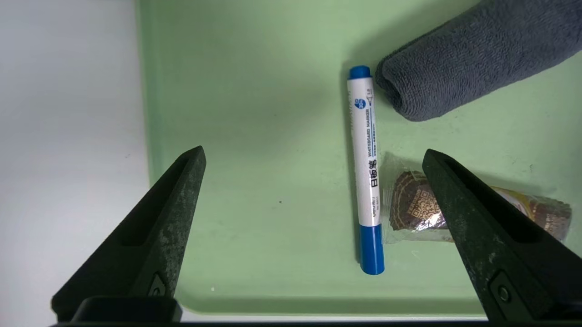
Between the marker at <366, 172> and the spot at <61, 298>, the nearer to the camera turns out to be the spot at <61, 298>.
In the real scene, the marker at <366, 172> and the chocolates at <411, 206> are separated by 0.036 metres, point to point.
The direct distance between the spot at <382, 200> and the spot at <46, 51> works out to 0.251 metres.
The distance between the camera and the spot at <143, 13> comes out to 0.189 metres.
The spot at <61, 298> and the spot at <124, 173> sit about 0.168 metres from each other.
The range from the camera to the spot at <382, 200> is 0.213 metres.
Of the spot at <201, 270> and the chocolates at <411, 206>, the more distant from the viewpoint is the spot at <201, 270>.
